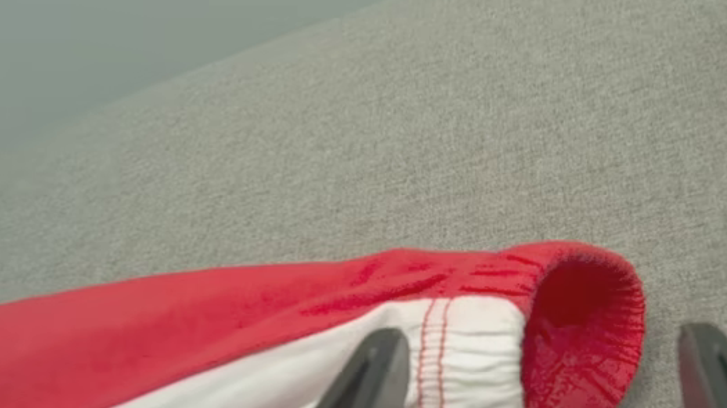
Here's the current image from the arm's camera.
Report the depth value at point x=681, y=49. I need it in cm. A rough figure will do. That's 22 centimetres.
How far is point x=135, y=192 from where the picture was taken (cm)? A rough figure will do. About 33 centimetres.
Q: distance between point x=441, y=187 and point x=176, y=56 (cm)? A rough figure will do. Around 60 centimetres.
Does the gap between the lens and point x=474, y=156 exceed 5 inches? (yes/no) yes
